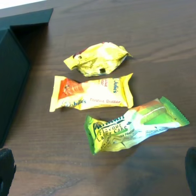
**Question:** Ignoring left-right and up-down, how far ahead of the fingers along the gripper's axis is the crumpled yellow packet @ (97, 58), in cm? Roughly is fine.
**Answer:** 22 cm

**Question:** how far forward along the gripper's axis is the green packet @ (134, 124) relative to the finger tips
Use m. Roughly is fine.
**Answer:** 0.10 m

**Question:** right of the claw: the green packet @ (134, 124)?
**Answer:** yes

